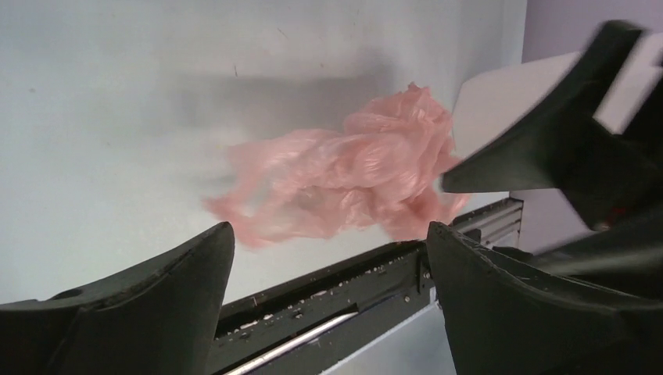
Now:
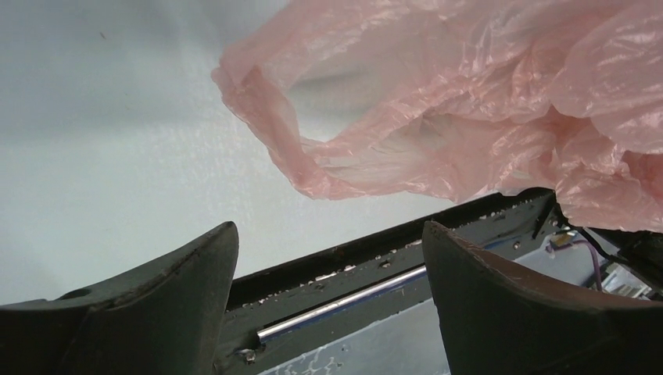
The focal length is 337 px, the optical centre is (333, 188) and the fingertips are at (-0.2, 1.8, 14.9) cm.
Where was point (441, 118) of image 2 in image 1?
[310, 189]
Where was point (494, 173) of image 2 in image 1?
[344, 219]
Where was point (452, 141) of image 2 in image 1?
[319, 203]
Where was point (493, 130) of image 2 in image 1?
[339, 194]
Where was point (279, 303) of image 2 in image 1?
[211, 354]
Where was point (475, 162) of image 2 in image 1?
[333, 214]
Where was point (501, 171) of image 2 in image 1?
[348, 217]
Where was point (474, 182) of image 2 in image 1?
[334, 226]
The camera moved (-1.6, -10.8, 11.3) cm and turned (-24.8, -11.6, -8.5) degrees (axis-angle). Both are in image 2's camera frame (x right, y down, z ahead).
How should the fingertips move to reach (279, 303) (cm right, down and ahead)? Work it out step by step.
In image 1: (211, 354)
Lens distortion: small
Corrected for the turn = (211, 354) rotated by (24.8, 11.6, 8.5) degrees = (282, 181)
Shift in y = 181 − 303 = -122 px
Pixels from centre = 181 − 188 = -7 px
Depth = (focal length × move down − pixels from centre × move ahead) ÷ shift = (337 × (-10.8) − (-7) × 11.3) ÷ (-122) = (-3639.6 − (-79.1)) ÷ (-122) = -3560.5 ÷ (-122) = 29.2 cm
Right of the camera = (x − centre x) × depth ÷ focal length = (279 − 333) × 29.2 ÷ 337 = -4.7 cm
Down from the camera = (y − centre y) × depth ÷ focal length = (303 − 188) × 29.2 ÷ 337 = 10.0 cm
Offset = (right, down, depth) − fingertips = (-4.7, 10.0, 29.2) − (-0.2, 1.8, 14.9) = (-4.5, 8.2, 14.3) cm
Between the fingers? no
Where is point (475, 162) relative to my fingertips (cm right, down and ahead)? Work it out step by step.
In image 1: (333, 214)
Lens distortion: small
Corrected for the turn = (333, 214) rotated by (24.8, 11.6, 8.5) degrees = (413, 67)
Shift in y = 67 − 162 = -95 px
Pixels from centre = 67 − 188 = -121 px
Depth = (focal length × move down − pixels from centre × move ahead) ÷ shift = (337 × (-10.8) − (-121) × 11.3) ÷ (-95) = (-3639.6 − (-1367.3)) ÷ (-95) = -2272.3 ÷ (-95) = 23.9 cm
Right of the camera = (x − centre x) × depth ÷ focal length = (475 − 333) × 23.9 ÷ 337 = 10.1 cm
Down from the camera = (y − centre y) × depth ÷ focal length = (162 − 188) × 23.9 ÷ 337 = -1.8 cm
Offset = (right, down, depth) − fingertips = (10.1, -1.8, 23.9) − (-0.2, 1.8, 14.9) = (10.3, -3.6, 9.0) cm
Between the fingers? no
